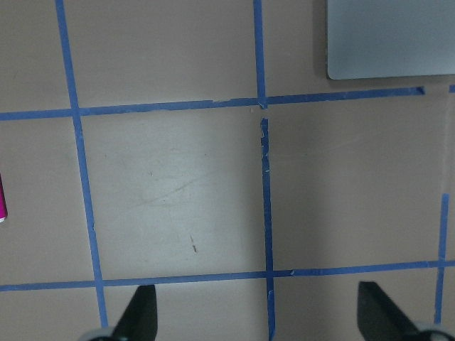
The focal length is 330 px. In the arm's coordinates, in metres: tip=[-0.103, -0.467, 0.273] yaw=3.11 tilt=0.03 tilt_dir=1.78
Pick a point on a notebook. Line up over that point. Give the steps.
Notebook: at (391, 36)
Going straight down, the gripper lands at: (238, 184)
Error right in the picture ≈ 0.187 m
Error up in the picture ≈ 0.183 m
Picture right, in the arm's axes = (cos(yaw), sin(yaw)) = (cos(3.11), sin(3.11)) = (-1.000, 0.032)
Picture up, in the arm's axes = (-sin(yaw), cos(yaw)) = (-0.032, -1.000)
Move = error right × picture right + error up × picture up = 0.187 × (-1.000, 0.032) + 0.183 × (-0.032, -1.000) = (-0.193, -0.177) m
Target = tip + move = (-0.103, -0.467) + (-0.193, -0.177) = (-0.296, -0.644) m
Length of the move = √((-0.193)² + (-0.177)²) = 0.262 m
Lined up before moving (within 0.02 m)? 0.262 ≥ 0.02, so no
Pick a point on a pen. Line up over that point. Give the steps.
Pen: at (2, 198)
Going straight down, the gripper lands at: (238, 184)
Error right in the picture ≈ -0.317 m
Error up in the picture ≈ -0.012 m
Picture right, in the arm's axes = (cos(yaw), sin(yaw)) = (cos(3.11), sin(3.11)) = (-1.000, 0.032)
Picture up, in the arm's axes = (-sin(yaw), cos(yaw)) = (-0.032, -1.000)
Move = error right × picture right + error up × picture up = -0.317 × (-1.000, 0.032) + (-0.012) × (-0.032, -1.000) = (0.317, 0.002) m
Target = tip + move = (-0.103, -0.467) + (0.317, 0.002) = (0.214, -0.465) m
Length of the move = √(0.317² + 0.002²) = 0.317 m
Lined up before moving (within 0.02 m)? 0.317 ≥ 0.02, so no
